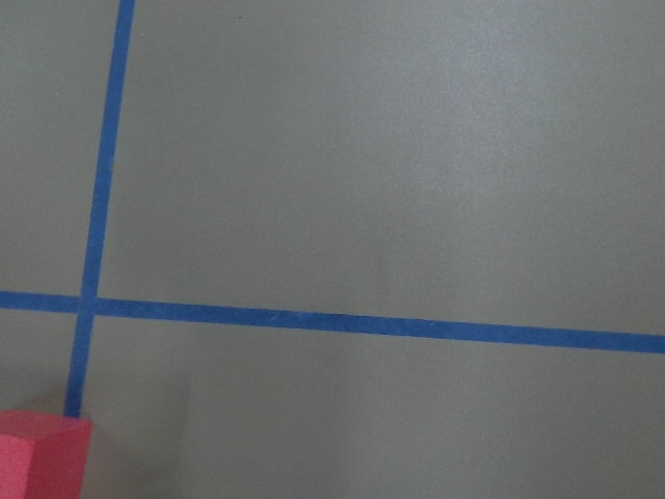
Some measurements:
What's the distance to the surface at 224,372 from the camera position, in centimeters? around 27.1 centimeters
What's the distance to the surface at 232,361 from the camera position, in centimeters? around 27.1 centimeters
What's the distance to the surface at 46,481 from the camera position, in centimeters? around 23.2 centimeters
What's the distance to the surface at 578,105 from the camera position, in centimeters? around 28.5 centimeters
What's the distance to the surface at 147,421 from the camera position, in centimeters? around 26.8 centimeters
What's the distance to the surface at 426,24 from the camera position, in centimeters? around 29.6 centimeters
